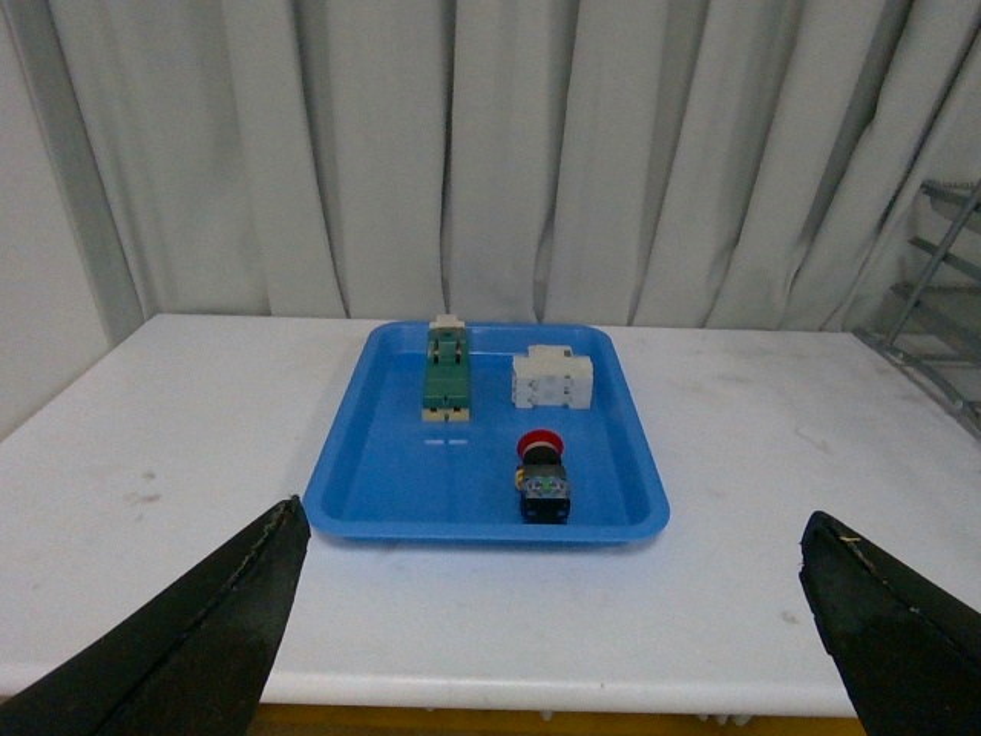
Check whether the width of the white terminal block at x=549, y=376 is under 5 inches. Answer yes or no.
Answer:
Yes
